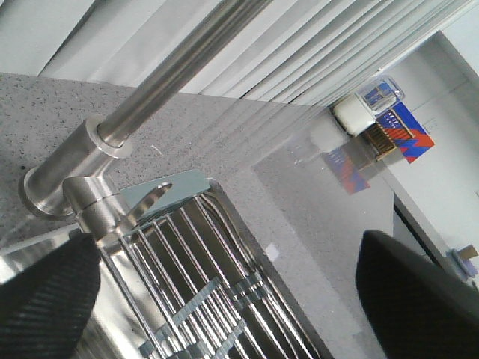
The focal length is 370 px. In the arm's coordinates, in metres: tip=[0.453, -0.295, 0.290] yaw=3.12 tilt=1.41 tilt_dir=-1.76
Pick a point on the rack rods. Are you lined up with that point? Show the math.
Rack rods: pixel (203, 277)
Spot straight below the gripper: below the image
Gap right in the image ~ 0.198 m
Gap up in the image ~ 0.217 m
Image right, in the arm's axes = (cos(yaw), sin(yaw)) = (cos(3.12), sin(3.12)) = (-1.000, 0.022)
Image up, in the arm's axes = (-sin(yaw), cos(yaw)) = (-0.022, -1.000)
Move = gap right * image right + gap up * image up = 0.198 * (-1.000, 0.022) + 0.217 * (-0.022, -1.000) = (-0.203, -0.213) m
Goal = tip + move = (0.453, -0.295) + (-0.203, -0.213) = (0.250, -0.508) m
Length of the move = sqrt((-0.203)**2 + (-0.213)**2) = 0.294 m
Lined up (within 0.02 m)? 0.294 >= 0.02, so no
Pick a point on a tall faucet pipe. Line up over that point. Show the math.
Tall faucet pipe: pixel (173, 75)
Spot straight below the gripper: below the image
Gap right in the image ~ -0.022 m
Gap up in the image ~ 0.168 m
Image right, in the arm's axes = (cos(yaw), sin(yaw)) = (cos(3.12), sin(3.12)) = (-1.000, 0.022)
Image up, in the arm's axes = (-sin(yaw), cos(yaw)) = (-0.022, -1.000)
Move = gap right * image right + gap up * image up = -0.022 * (-1.000, 0.022) + 0.168 * (-0.022, -1.000) = (0.018, -0.168) m
Goal = tip + move = (0.453, -0.295) + (0.018, -0.168) = (0.471, -0.463) m
Length of the move = sqrt(0.018**2 + (-0.168)**2) = 0.169 m
Already lined up (within 0.02 m)? 0.169 >= 0.02, so no
